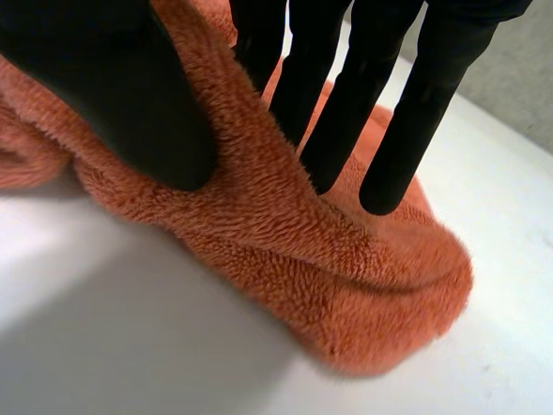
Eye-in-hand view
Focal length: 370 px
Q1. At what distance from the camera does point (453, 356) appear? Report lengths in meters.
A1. 0.168

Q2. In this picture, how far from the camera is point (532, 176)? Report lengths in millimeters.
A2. 445

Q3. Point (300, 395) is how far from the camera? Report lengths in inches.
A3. 4.9

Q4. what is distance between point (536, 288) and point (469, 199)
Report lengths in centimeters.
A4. 8.7

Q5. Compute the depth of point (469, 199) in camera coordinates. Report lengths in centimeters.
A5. 30.7

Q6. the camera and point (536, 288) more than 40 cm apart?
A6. no

